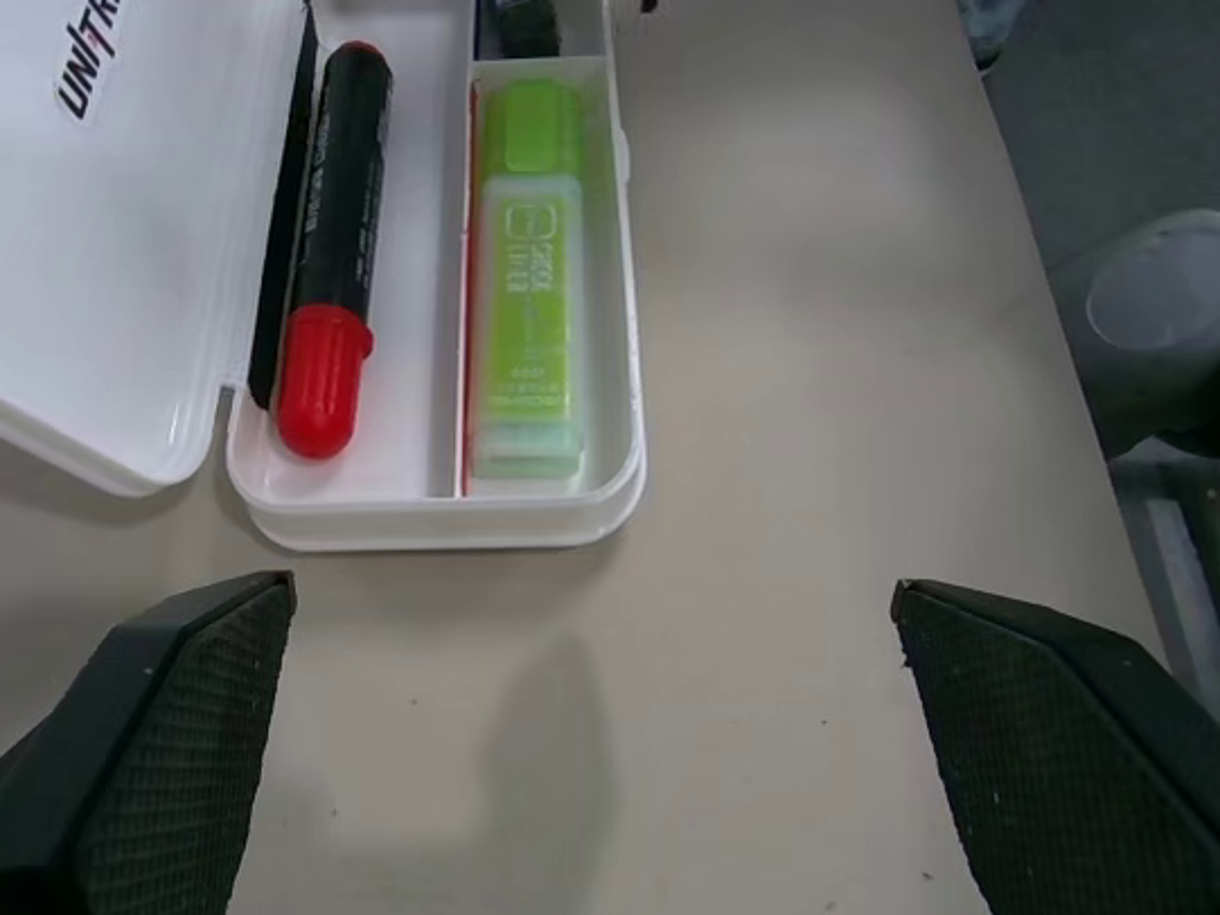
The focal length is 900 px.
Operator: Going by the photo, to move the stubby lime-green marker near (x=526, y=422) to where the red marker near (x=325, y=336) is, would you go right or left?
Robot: left
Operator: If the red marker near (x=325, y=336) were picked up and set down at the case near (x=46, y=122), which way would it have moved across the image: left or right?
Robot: left
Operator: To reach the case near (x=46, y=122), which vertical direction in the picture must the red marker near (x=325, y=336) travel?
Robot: up
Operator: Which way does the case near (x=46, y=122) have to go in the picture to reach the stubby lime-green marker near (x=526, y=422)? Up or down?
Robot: down
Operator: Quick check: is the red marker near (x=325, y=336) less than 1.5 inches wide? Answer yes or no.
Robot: Yes
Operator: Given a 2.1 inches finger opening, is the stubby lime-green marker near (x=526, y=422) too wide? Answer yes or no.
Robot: No
